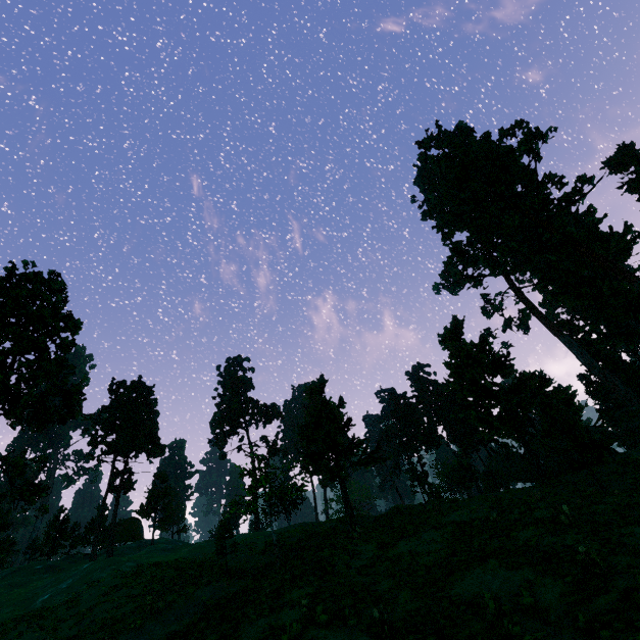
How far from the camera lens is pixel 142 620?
1592 centimetres

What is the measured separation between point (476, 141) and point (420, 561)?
120 feet

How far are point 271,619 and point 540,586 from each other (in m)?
9.56

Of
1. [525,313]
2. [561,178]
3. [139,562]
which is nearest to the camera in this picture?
[139,562]

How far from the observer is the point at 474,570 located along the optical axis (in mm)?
11746

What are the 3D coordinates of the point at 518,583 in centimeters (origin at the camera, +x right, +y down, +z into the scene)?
(653, 868, 1072)

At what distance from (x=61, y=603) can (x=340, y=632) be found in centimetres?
2778

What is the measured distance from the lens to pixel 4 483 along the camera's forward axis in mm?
76294

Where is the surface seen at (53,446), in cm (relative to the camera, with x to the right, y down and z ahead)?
(-6248, 2971, 7688)

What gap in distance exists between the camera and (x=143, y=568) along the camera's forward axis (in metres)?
28.9

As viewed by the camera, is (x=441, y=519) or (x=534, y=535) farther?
(x=441, y=519)

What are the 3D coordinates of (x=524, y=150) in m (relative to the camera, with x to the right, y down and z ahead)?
(23.78, -19.72, 37.95)

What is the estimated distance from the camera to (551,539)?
12.6 metres

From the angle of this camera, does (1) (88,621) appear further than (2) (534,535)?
Yes

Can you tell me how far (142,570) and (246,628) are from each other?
2264 cm

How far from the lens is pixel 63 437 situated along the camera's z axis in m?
80.2

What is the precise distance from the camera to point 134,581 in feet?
84.3

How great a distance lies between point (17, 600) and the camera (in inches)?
1117

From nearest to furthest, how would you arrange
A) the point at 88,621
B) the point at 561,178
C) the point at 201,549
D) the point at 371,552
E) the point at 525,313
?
1. the point at 371,552
2. the point at 88,621
3. the point at 201,549
4. the point at 561,178
5. the point at 525,313

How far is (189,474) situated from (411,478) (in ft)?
213

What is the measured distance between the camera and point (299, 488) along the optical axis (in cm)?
2534

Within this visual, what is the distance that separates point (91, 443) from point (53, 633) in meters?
27.6

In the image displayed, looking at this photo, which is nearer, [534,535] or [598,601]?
[598,601]
